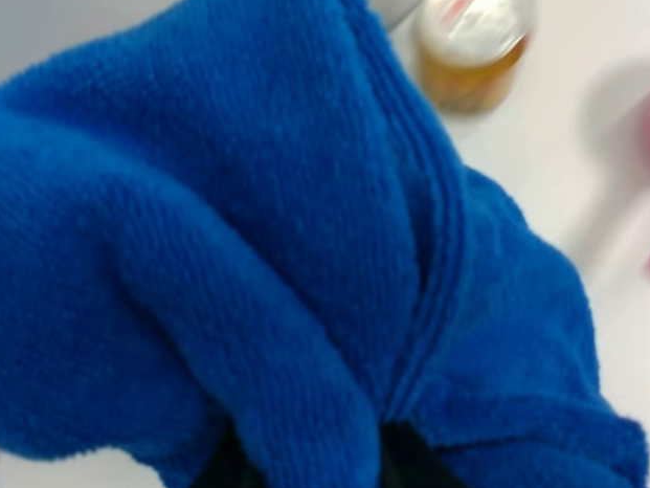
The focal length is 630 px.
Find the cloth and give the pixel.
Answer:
[251,231]

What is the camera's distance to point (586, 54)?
396mm

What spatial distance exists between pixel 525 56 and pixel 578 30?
0.035 m

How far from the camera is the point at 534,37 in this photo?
1.317ft

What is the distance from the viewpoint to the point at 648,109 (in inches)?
15.20

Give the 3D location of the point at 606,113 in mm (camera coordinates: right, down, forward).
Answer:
(170, -79, 389)

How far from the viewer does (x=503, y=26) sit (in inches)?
13.25

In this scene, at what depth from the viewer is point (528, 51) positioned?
40.0 centimetres

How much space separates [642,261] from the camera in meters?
0.372

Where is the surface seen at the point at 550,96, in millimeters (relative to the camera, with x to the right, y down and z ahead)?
(138, -91, 394)

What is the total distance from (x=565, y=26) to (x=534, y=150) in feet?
0.271

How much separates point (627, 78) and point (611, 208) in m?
0.083

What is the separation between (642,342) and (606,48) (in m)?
0.179

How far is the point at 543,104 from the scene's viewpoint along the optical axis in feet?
1.293

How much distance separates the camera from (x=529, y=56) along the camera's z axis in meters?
0.400
